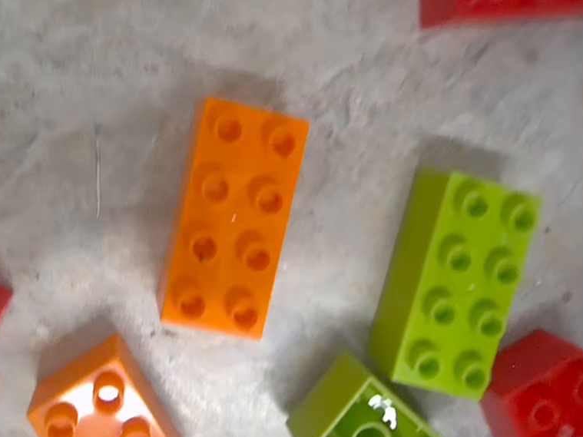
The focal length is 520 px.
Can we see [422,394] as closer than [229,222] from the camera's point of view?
No

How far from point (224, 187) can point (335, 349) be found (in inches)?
2.78

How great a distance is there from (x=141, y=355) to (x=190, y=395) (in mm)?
21

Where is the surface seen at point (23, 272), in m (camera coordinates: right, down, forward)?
(-0.082, 0.016, 0.145)

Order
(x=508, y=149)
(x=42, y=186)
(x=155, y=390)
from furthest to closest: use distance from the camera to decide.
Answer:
(x=508, y=149) → (x=155, y=390) → (x=42, y=186)

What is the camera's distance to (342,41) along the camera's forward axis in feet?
0.54

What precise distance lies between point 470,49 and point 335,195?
2.41 inches

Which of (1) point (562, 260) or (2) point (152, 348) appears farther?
(1) point (562, 260)

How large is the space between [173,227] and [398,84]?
8.3 cm

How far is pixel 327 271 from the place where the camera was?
6.92 inches

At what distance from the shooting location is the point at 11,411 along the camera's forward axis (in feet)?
0.50

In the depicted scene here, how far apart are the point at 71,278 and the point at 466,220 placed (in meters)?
0.12

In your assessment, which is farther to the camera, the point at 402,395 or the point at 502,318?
the point at 402,395

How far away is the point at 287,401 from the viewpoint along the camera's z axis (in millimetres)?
180

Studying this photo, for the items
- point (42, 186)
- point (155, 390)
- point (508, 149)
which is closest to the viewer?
point (42, 186)

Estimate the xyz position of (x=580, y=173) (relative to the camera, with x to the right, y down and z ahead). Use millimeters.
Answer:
(93, -15, 197)

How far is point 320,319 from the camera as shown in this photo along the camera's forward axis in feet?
0.58

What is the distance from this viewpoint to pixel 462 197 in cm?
16.3

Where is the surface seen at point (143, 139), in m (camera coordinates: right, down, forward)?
(-0.045, -0.022, 0.149)

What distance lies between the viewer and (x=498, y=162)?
0.19 metres

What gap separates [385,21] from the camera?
16.6 cm

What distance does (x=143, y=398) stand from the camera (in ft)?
0.47

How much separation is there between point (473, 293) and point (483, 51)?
0.235ft
